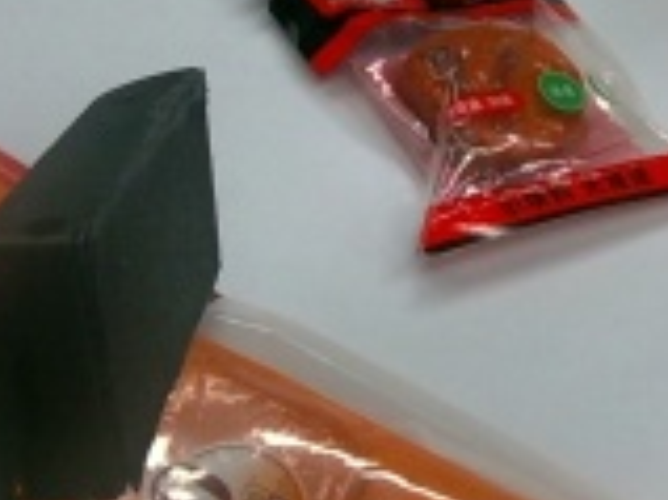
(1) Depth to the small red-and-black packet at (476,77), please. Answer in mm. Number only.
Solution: 290
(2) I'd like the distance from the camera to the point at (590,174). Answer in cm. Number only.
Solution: 27.9
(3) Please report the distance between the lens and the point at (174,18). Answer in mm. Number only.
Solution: 333
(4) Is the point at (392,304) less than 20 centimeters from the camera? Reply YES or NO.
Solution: NO.
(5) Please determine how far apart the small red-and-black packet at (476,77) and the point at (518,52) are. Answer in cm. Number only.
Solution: 2.2
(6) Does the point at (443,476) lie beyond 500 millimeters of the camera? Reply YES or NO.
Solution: NO.
